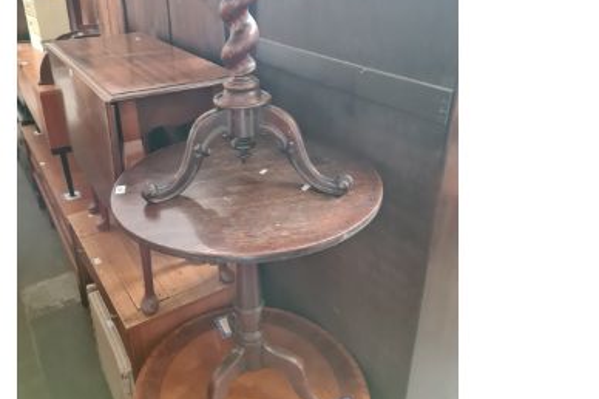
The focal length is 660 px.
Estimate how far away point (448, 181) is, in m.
1.838
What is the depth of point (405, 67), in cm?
187.1
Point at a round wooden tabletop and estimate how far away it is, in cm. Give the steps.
Position in the image: (244, 206)
Endpoints: (115, 209), (380, 203)
Apparent size = sqrt((380 - 115)**2 + (209 - 203)**2) = 265 px
Actual size ~ 72.7 cm
Distance from the camera = focal length * actual size / apparent size = 660 * 72.7 / 265 = 181.1 cm
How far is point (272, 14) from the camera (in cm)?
234.1
